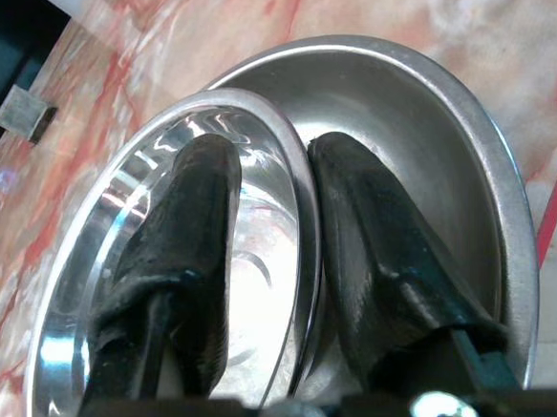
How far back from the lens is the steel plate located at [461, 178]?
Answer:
~0.111m
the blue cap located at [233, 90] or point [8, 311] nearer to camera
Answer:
No blue cap in view
